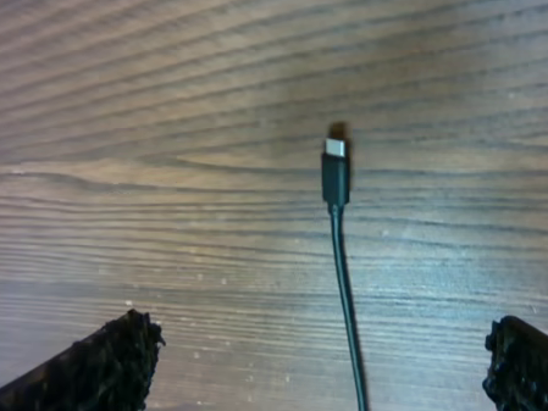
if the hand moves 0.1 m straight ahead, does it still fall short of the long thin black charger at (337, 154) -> No
